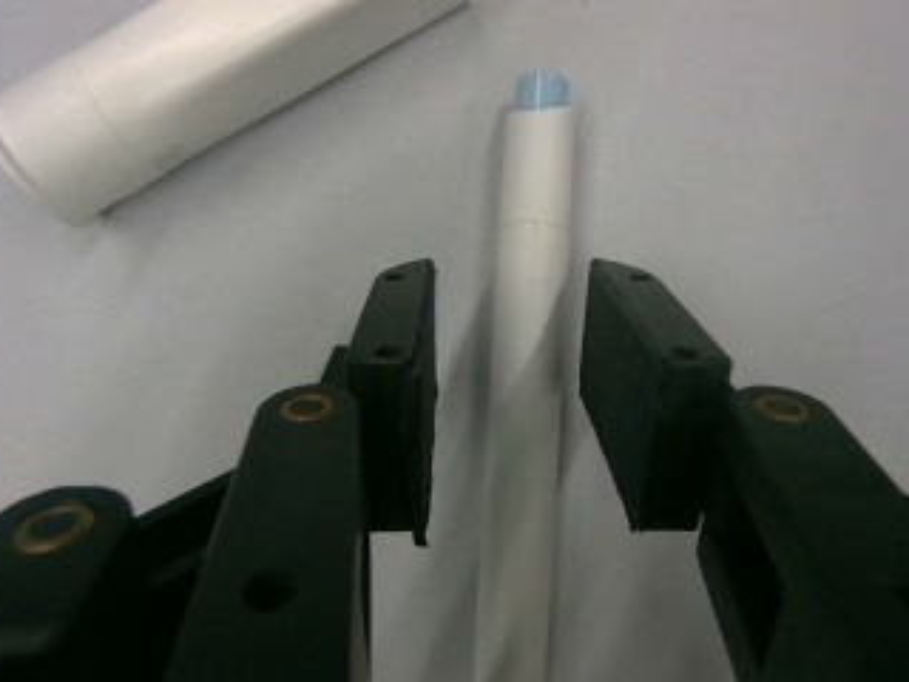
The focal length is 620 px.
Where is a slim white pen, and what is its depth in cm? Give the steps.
Position in the image: (526, 385)
Edge pixels: (490, 375), (564, 379)
Apparent size = √((564 − 490)² + (379 − 375)²) = 74 px
Actual size ≈ 1.3 cm
Distance = focal length × actual size / apparent size = 620 × 1.3 / 74 = 10.9 cm
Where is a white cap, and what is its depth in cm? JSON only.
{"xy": [177, 86], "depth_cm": 10.6}
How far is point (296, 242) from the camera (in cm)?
12.3
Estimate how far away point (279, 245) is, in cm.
12.3
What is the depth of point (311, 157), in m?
0.12
